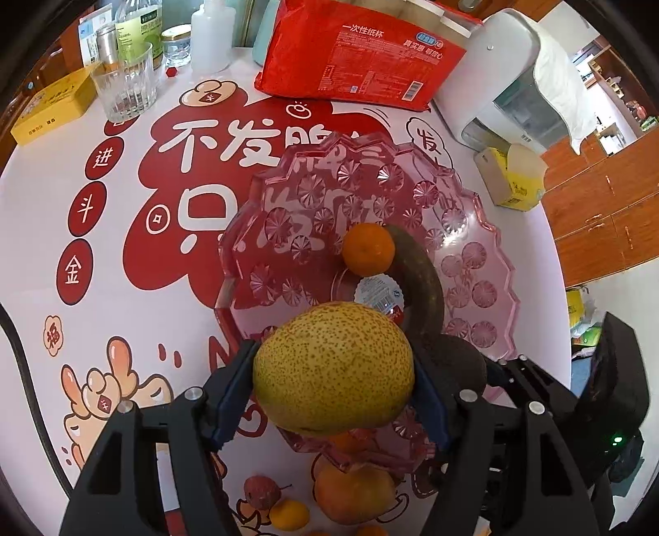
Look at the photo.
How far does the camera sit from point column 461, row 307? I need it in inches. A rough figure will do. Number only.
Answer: 9
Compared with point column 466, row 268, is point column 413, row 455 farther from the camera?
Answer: no
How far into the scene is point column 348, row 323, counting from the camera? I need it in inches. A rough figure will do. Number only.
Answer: 4
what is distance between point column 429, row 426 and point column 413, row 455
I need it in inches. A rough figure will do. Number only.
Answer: 4
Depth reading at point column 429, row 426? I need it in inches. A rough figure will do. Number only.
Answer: 3
